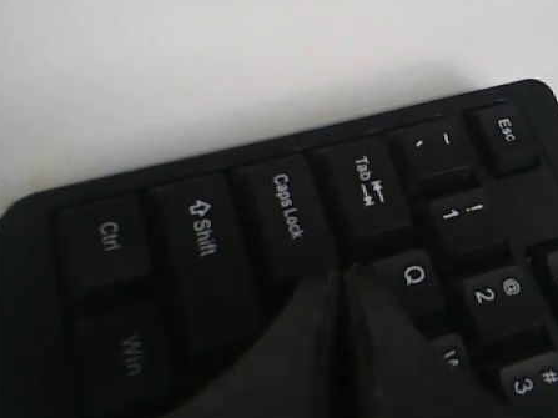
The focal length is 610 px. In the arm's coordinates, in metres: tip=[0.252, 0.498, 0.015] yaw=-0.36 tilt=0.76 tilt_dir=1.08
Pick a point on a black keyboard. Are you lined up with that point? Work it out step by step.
Black keyboard: at (122, 272)
Where the gripper would land if it went straight down: (323, 357)
Error right in the image ~ -0.044 m
Error up in the image ~ 0.014 m
Image right, in the arm's axes = (cos(yaw), sin(yaw)) = (cos(-0.36), sin(-0.36)) = (0.936, -0.352)
Image up, in the arm's axes = (-sin(yaw), cos(yaw)) = (0.352, 0.936)
Move = error right * image right + error up * image up = -0.044 * (0.936, -0.352) + 0.014 * (0.352, 0.936) = (-0.036, 0.029) m
Goal = tip + move = (0.252, 0.498) + (-0.036, 0.029) = (0.216, 0.527) m
Length of the move = sqrt((-0.036)**2 + 0.029**2) = 0.046 m
Lined up (within 0.02 m)? 0.046 >= 0.02, so no
